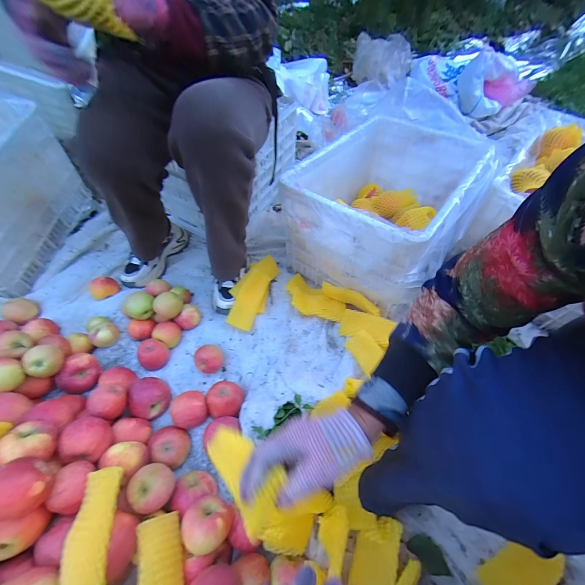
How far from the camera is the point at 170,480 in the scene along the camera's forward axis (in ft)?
1.529

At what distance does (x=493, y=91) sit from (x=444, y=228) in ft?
6.464

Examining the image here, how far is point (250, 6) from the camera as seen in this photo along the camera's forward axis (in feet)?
1.528

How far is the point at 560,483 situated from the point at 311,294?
589 mm

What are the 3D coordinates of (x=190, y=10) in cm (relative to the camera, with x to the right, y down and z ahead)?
(-14.8, -40.8, 40.3)

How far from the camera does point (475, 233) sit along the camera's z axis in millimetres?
719

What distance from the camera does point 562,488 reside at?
17.8cm

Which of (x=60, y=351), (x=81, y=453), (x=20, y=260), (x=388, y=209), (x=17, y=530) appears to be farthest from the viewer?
(x=388, y=209)

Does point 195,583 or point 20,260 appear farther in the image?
point 20,260

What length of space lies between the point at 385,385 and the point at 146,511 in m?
0.419

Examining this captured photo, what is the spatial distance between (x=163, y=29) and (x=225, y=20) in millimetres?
106

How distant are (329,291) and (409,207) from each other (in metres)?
0.490

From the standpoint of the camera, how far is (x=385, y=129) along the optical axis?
97.4 cm

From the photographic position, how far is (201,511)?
0.429 m

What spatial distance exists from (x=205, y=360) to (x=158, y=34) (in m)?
0.572

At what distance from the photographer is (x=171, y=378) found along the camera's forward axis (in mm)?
631

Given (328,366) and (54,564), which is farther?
(328,366)

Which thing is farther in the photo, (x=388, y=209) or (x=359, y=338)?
(x=388, y=209)

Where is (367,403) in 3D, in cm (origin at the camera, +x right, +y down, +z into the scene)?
(8.8, 12.8, 32.4)

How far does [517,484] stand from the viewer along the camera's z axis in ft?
0.632

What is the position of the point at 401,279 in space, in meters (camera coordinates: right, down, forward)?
(0.232, -0.028, 0.590)

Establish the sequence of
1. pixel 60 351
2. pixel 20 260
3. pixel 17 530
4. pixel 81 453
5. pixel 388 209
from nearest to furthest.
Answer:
pixel 17 530
pixel 81 453
pixel 60 351
pixel 20 260
pixel 388 209

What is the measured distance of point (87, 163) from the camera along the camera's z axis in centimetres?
45.2
